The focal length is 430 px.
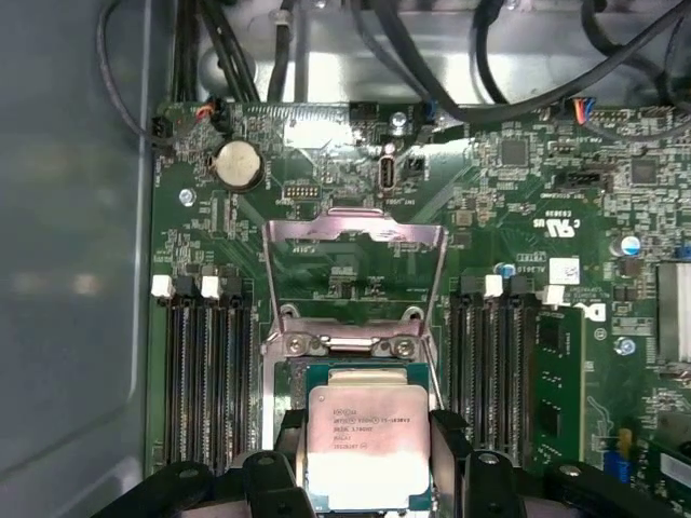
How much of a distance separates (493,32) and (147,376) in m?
0.229

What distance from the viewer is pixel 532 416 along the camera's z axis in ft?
0.585

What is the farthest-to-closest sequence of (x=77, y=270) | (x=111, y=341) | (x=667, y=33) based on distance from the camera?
1. (x=667, y=33)
2. (x=111, y=341)
3. (x=77, y=270)

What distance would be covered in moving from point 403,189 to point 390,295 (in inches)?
1.87

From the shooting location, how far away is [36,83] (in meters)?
0.125

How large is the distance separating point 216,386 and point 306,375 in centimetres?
5.5

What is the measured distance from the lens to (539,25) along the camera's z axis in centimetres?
20.7

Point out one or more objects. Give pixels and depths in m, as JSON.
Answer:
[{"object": "cpu cover", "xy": [356, 226], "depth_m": 0.190}]

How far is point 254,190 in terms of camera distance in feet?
0.633

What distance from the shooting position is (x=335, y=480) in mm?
150

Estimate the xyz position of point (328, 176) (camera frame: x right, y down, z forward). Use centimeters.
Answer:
(-0.6, -3.9, 19.2)

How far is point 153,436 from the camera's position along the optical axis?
0.188 meters

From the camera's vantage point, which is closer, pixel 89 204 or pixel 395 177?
pixel 89 204

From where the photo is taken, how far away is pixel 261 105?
19.5 centimetres

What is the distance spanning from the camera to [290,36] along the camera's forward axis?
210 mm

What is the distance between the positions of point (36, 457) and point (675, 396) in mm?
245

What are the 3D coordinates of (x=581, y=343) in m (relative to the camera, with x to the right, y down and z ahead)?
(0.086, 0.029, 0.153)

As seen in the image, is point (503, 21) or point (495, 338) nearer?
point (495, 338)
